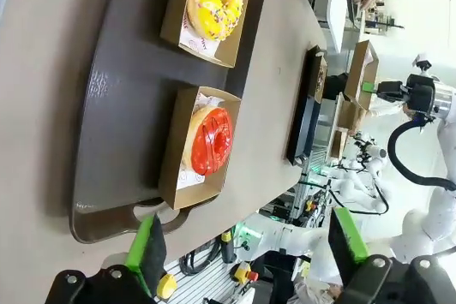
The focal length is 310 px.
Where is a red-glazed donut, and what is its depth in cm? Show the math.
Location: (209, 140)
Opposite edges: (201, 174), (216, 107)
Size in pixels = √((216 − 201)² + (174 − 107)²) = 69 px
True size ≈ 9.0 cm
Distance from the camera = focal length × true size ÷ size in pixels = 310 × 9.0 ÷ 69 = 40.4 cm
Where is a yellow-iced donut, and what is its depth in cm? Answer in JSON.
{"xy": [214, 0], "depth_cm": 32.6}
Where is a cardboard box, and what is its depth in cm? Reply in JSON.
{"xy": [226, 53], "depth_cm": 40.6}
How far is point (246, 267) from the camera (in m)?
1.172
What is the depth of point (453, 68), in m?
3.597
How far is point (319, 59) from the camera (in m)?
0.975
